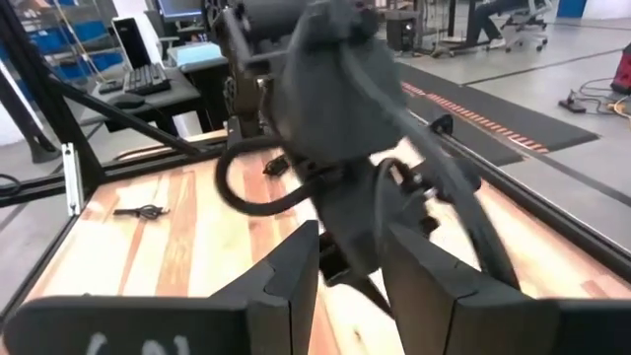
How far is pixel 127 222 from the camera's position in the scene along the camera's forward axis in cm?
58.6

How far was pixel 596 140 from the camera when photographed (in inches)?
89.98

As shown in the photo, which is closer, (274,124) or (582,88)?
(274,124)

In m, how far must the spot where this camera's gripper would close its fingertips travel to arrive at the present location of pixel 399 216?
0.086

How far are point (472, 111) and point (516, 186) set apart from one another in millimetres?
2784

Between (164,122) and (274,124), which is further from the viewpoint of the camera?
(164,122)

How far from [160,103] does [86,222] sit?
53.4cm

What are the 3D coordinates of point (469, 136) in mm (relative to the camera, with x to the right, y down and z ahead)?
(1200, -337, 2567)

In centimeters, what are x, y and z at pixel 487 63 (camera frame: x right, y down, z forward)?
(218.6, -150.3, 416.8)

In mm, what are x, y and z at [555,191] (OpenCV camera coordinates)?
(1379, 77, 1867)

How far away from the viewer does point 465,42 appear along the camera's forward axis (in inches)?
188.26

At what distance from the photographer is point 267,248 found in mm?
480

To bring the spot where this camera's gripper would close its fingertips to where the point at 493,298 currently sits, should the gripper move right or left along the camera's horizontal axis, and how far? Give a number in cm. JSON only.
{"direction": "right", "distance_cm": 2.1}

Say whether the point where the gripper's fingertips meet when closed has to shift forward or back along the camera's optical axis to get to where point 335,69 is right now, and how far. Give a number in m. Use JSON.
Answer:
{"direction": "forward", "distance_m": 0.046}

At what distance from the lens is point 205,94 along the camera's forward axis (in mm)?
1106

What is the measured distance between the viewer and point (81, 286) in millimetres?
459

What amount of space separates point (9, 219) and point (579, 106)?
3660 millimetres

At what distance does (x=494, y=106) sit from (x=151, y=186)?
3.158 meters

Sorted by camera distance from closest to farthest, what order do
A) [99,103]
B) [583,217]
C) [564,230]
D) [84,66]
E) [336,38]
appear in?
[336,38] < [564,230] < [99,103] < [583,217] < [84,66]

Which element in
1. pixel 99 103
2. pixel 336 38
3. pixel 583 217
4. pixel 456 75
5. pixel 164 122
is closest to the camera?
pixel 336 38

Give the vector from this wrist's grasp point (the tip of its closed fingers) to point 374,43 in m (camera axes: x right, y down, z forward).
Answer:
(0.017, -0.087, 0.055)

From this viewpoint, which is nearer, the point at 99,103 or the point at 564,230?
the point at 564,230

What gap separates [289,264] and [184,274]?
44.0 centimetres

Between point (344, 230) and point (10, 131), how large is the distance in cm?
494.2

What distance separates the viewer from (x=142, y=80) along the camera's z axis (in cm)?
119.0

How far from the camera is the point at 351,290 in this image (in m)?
0.396

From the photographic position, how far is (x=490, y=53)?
4.574 meters
